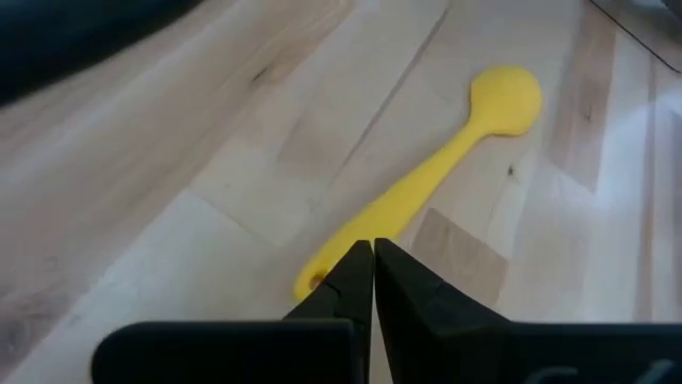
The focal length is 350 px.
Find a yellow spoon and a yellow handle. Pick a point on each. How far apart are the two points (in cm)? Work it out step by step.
Yellow spoon: at (505, 86), depth ≈ 20.3 cm
Yellow handle: at (382, 220), depth ≈ 14.3 cm
Gap in the image plane ≈ 10.9 cm
Depth gap = 20.3 − 14.3 = 6.0 cm
Total distance = √(gap in the image plane² + depth gap²) = √(10.9² + 6.0²) = 12.4 cm
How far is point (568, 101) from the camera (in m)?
0.227
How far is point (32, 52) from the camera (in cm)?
12.6
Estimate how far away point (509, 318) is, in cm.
15.0
